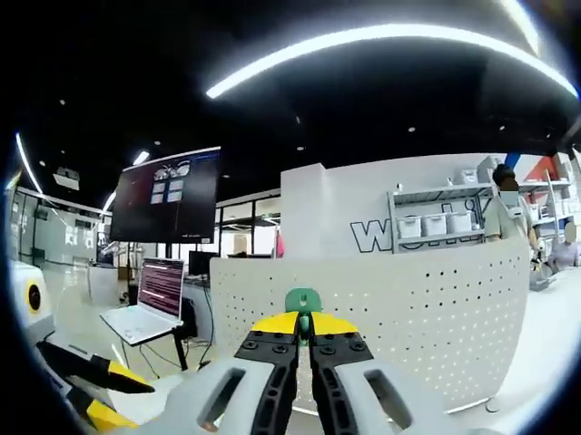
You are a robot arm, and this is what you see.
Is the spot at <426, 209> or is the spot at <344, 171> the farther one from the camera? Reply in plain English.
Of the spot at <426, 209> and the spot at <344, 171>, the more distant from the viewpoint is the spot at <344, 171>.
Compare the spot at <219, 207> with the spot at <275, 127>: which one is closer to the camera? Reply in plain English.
Between the spot at <275, 127> and the spot at <219, 207>, the nearer to the camera turns out to be the spot at <275, 127>.
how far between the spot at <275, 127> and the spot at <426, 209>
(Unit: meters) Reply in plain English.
In the real scene, the spot at <275, 127> and the spot at <426, 209> are separated by 2.46 m, point to point.
